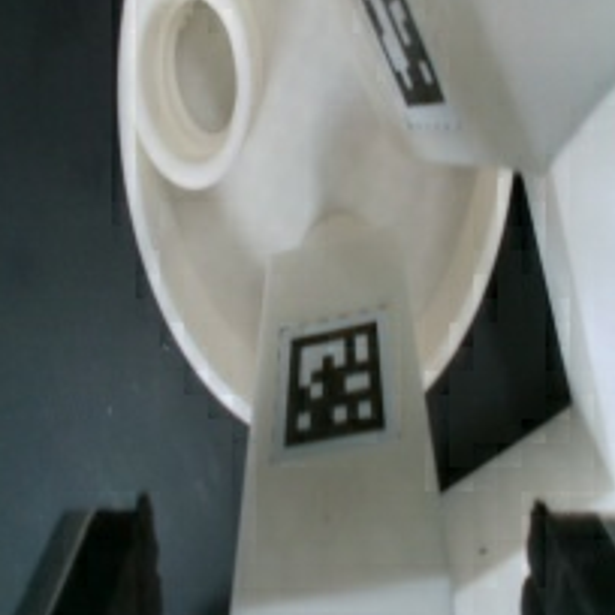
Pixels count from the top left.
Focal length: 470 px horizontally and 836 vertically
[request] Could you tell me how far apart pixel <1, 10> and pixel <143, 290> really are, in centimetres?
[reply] 6.6 cm.
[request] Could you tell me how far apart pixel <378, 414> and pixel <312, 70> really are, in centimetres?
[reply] 7.1 cm.
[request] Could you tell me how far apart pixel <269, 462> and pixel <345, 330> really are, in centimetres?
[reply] 2.6 cm.
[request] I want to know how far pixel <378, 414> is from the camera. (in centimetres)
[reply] 9.2 cm.
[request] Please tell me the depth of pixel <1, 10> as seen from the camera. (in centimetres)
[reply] 15.1 cm.
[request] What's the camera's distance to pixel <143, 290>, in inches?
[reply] 6.6 in.
